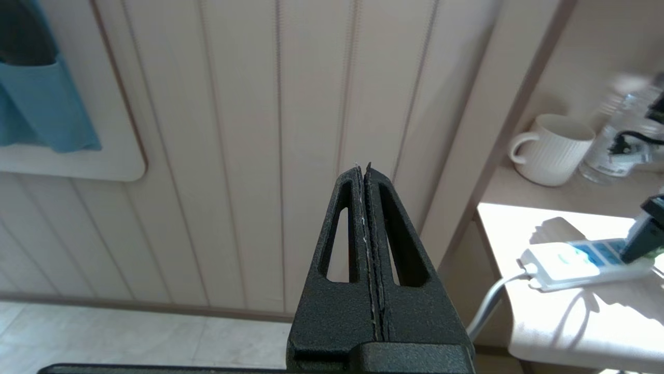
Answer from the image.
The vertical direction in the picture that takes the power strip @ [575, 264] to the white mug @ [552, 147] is up.
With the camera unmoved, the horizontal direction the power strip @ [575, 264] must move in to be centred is left.
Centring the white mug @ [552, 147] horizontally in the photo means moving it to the left.
